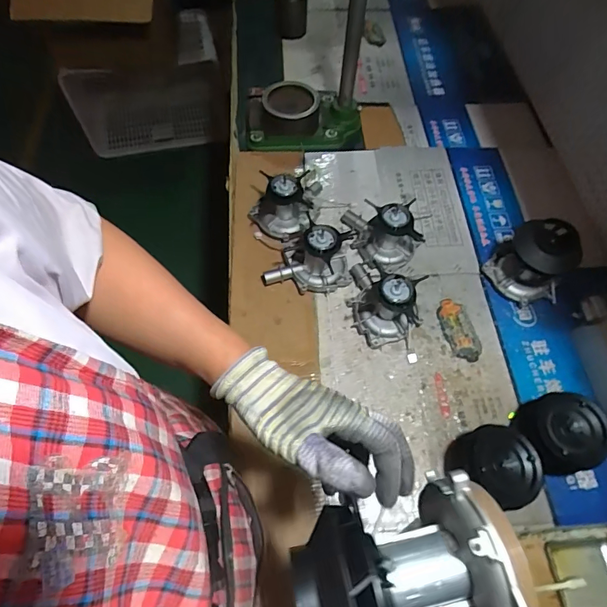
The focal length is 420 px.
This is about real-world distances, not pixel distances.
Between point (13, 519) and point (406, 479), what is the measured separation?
0.265 metres

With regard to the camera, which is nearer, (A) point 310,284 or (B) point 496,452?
(B) point 496,452

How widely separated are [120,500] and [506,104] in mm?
1163

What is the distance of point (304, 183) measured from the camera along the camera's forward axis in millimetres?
859

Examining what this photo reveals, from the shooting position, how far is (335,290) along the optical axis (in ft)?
2.524

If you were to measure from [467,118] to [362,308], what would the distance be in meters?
0.615

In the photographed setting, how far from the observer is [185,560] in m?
0.210

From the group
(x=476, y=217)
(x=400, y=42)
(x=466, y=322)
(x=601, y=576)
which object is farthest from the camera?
(x=400, y=42)

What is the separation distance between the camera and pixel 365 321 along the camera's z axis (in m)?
0.721

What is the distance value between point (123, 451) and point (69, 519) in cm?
3.2

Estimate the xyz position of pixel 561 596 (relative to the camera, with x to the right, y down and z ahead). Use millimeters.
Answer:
(341, 387, 553)

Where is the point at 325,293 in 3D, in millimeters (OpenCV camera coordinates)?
(41, -19, 768)

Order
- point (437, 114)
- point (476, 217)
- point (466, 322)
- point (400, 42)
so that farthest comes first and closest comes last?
1. point (400, 42)
2. point (437, 114)
3. point (476, 217)
4. point (466, 322)

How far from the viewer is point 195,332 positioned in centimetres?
33.0

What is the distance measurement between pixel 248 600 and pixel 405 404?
41.7 cm

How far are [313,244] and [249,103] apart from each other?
19.82 inches

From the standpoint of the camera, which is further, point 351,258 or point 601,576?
point 351,258

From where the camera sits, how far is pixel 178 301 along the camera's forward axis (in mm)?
344

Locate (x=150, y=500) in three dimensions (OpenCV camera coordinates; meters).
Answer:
(-0.072, 0.094, 0.199)

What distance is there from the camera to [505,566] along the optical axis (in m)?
0.253

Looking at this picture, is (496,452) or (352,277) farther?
(352,277)

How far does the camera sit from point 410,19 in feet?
3.944

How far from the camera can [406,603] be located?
0.271 m
